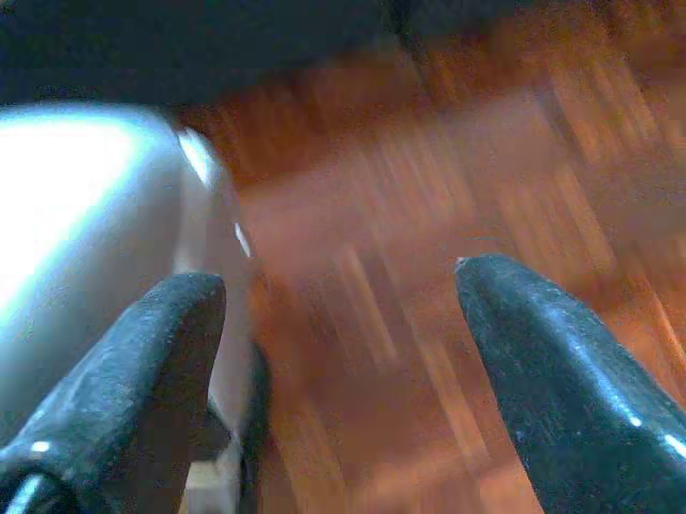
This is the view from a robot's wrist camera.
Comparing the surface at column 532, row 447 and the surface at column 665, row 301, the smaller distance from the camera belongs to the surface at column 532, row 447.
Along the camera's viewing axis, the surface at column 388, row 250 is 0.49m out.
The camera sees the surface at column 553, row 229 at a depth of 0.51m.
The surface at column 173, row 310 sits 0.07m from the camera.
From the surface at column 532, row 447 to the surface at column 665, row 301 it is 0.58m.
The estimated depth of the surface at column 525, row 354 from the camera is 0.07m.
The distance between the lens and the surface at column 199, row 410 is 0.08m.
